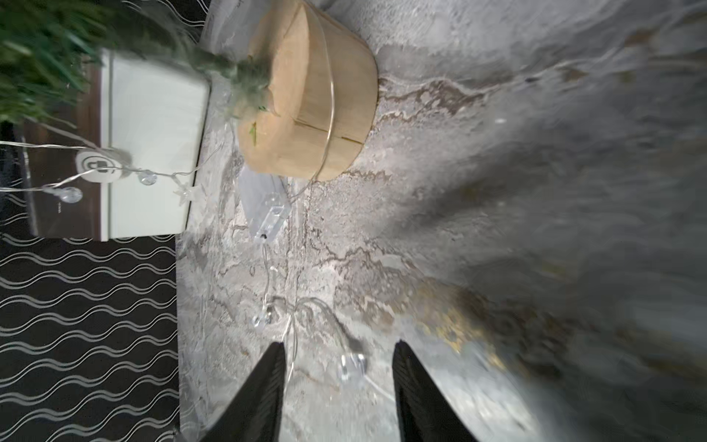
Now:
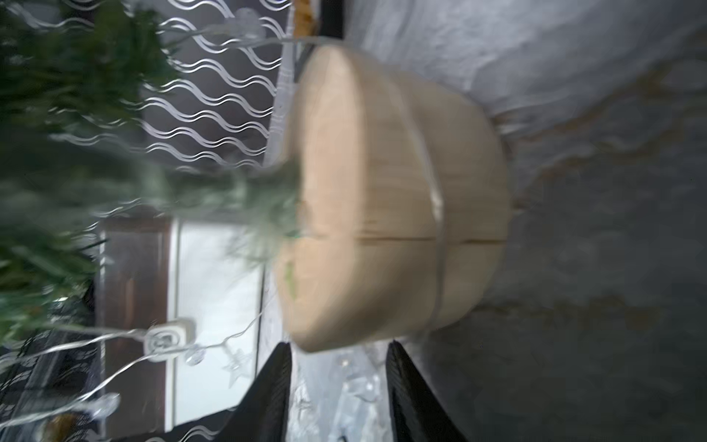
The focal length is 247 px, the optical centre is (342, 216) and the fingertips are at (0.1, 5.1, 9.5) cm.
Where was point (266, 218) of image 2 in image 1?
[245, 93]
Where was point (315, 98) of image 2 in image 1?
[287, 28]
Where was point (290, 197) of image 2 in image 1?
[261, 85]
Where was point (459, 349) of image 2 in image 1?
[332, 189]
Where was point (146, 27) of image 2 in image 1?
out of view
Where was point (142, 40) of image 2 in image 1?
out of view
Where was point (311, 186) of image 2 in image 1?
[275, 83]
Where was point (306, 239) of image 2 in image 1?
[268, 113]
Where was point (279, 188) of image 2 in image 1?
[257, 77]
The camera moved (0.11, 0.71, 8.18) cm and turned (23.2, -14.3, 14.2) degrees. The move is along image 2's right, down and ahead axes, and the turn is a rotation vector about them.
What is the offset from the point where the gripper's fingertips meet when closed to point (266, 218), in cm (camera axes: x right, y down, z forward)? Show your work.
Match in image 1: (245, 93)
Lens distortion: small
Corrected for the turn = (245, 93) rotated by (-23.2, 14.3, -14.2) degrees = (305, 221)
Parallax in x = 305 − 266 = 39 px
Pixels from centre = 305 − 342 = -37 px
Depth = (focal length × move right − pixels from centre × move ahead) ÷ parallax = (247 × 0.11 − (-37) × 8.18) ÷ 39 = (27.17 − (-302.66)) ÷ 39 = 329.83 ÷ 39 = 8.5 cm
Right of the camera = (x − centre x) × depth ÷ focal length = (266 − 342) × 8.5 ÷ 247 = -2.6 cm
Down from the camera = (y − centre y) × depth ÷ focal length = (218 − 216) × 8.5 ÷ 247 = 0.1 cm
From the fingertips = (right, down, depth) − fingertips = (-2.6, 0.1, 8.5) − (0.1, 5.1, 9.5) = (-2.7, -5.0, -1.0) cm
Is that point where the fingertips would close? no
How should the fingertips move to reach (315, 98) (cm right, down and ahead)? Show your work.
Match in image 1: (287, 28)
Lens distortion: small, but non-square pixels can throw off triangulation
Depth ≈ 8.2 cm
Right of the camera ≈ -0.9 cm
Down from the camera ≈ -3.6 cm
From the fingertips = (right, down, depth) − fingertips = (-0.9, -3.6, 8.2) − (0.1, 5.1, 9.5) = (-1.0, -8.7, -1.3) cm
Is that point where the fingertips would close? no
